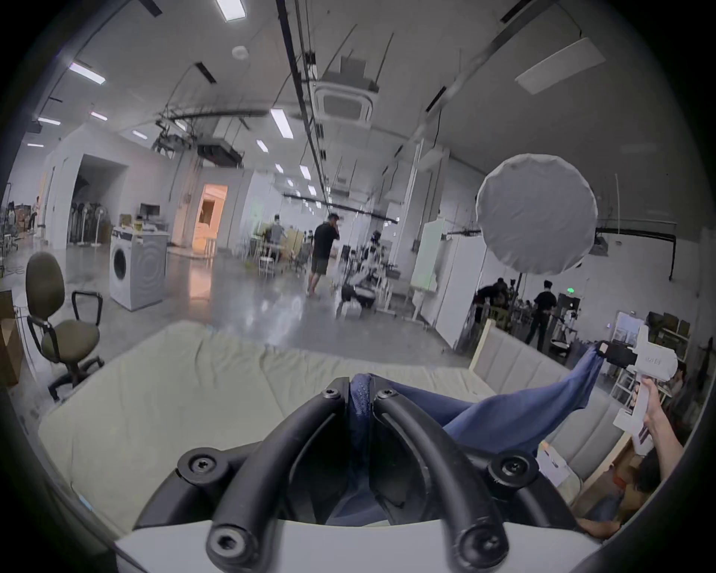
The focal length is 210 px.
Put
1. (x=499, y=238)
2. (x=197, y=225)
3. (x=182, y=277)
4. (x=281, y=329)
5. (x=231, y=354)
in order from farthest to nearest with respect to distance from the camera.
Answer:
(x=197, y=225)
(x=182, y=277)
(x=281, y=329)
(x=499, y=238)
(x=231, y=354)

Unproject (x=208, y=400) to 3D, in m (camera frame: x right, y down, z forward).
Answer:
(-0.537, 0.404, 0.566)

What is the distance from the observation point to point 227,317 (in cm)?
231.6

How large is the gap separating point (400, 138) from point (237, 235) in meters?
6.210

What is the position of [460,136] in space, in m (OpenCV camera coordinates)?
(2.875, -4.249, 4.552)

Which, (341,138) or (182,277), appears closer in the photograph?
(182,277)

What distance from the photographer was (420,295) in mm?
4725

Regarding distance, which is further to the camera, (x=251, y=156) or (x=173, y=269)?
(x=251, y=156)

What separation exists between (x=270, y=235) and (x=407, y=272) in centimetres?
412.3

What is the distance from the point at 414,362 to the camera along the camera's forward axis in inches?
95.01

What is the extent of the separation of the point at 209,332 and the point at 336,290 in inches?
164.83

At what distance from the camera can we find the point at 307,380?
887mm

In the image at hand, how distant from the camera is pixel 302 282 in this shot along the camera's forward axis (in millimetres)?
5326

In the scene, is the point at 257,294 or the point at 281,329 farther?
the point at 257,294

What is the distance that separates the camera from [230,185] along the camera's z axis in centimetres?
578.4

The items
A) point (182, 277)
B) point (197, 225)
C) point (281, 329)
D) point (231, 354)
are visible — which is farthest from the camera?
point (197, 225)

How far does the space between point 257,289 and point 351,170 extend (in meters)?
6.105

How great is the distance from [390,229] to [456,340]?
17.905ft

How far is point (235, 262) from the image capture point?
5.577 meters

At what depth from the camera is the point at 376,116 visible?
16.082ft

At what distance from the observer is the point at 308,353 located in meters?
1.140

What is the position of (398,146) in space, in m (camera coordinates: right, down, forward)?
(1.353, -4.815, 6.131)

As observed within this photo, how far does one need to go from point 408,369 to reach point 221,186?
774.1cm
